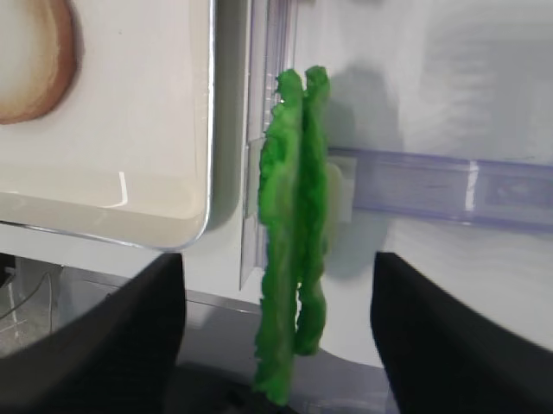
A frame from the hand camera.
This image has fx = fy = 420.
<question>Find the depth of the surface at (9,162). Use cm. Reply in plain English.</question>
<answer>Looking through the camera, the surface at (9,162) is about 27.6 cm away.</answer>
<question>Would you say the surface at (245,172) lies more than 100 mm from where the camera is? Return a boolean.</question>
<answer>true</answer>
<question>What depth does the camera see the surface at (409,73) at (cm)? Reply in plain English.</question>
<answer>Along the camera's viewing axis, the surface at (409,73) is 20.6 cm out.</answer>
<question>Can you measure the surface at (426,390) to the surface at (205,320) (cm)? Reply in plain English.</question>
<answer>The estimated distance from the surface at (205,320) to the surface at (426,390) is 50.1 cm.</answer>
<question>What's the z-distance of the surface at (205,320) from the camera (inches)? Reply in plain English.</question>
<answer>In camera coordinates, the surface at (205,320) has a depth of 21.7 in.</answer>
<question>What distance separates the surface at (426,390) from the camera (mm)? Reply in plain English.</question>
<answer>The surface at (426,390) has a depth from the camera of 84 mm.</answer>
